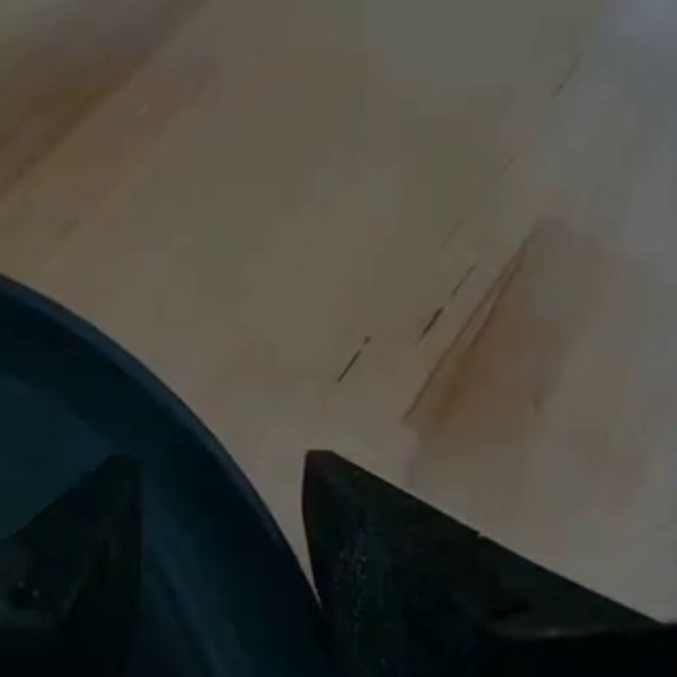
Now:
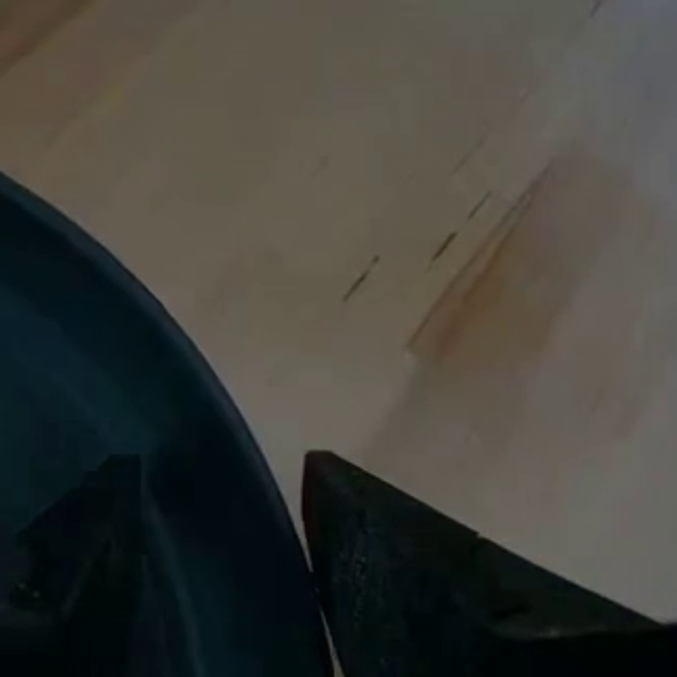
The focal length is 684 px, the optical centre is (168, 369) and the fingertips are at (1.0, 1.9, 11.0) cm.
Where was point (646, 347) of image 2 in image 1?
[644, 404]
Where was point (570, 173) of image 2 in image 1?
[552, 244]
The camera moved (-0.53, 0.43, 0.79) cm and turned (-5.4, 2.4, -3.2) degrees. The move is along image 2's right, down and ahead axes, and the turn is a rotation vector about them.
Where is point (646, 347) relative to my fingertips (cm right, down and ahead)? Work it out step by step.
Match in image 1: (644, 404)
Lens distortion: small
Corrected for the turn = (644, 404) rotated by (5.4, -2.4, 3.2) degrees = (601, 364)
Shift in x = 601 - 646 = -45 px
Pixels from centre = 601 - 168 = 433 px
Depth = (focal length * move right - pixels from centre * move ahead) / shift = (684 * (-0.53) - 433 * 0.79) / (-45) = (-362.52 - 342.07) / (-45) = -704.59 / (-45) = 15.7 cm
Right of the camera = (x - centre x) * depth / focal length = (646 - 168) * 15.7 / 684 = 11.0 cm
Down from the camera = (y - centre y) * depth / focal length = (347 - 369) * 15.7 / 684 = -0.5 cm
From the fingertips = (right, down, depth) - fingertips = (11.0, -0.5, 15.7) - (1.0, 1.9, 11.0) = (10.0, -2.4, 4.7) cm
Would the fingertips close on that exact spot? no
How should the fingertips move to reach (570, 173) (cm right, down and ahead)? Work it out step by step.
Match in image 1: (552, 244)
Lens distortion: small
Corrected for the turn = (552, 244) rotated by (5.4, -2.4, 3.2) degrees = (531, 201)
Shift in x = 531 - 570 = -39 px
Pixels from centre = 531 - 168 = 363 px
Depth = (focal length * move right - pixels from centre * move ahead) / shift = (684 * (-0.53) - 363 * 0.79) / (-39) = (-362.52 - 286.77) / (-39) = -649.29 / (-39) = 16.6 cm
Right of the camera = (x - centre x) * depth / focal length = (570 - 168) * 16.6 / 684 = 9.8 cm
Down from the camera = (y - centre y) * depth / focal length = (173 - 369) * 16.6 / 684 = -4.8 cm
From the fingertips = (right, down, depth) - fingertips = (9.8, -4.8, 16.6) - (1.0, 1.9, 11.0) = (8.8, -6.7, 5.6) cm
Would the fingertips close on that exact spot? no
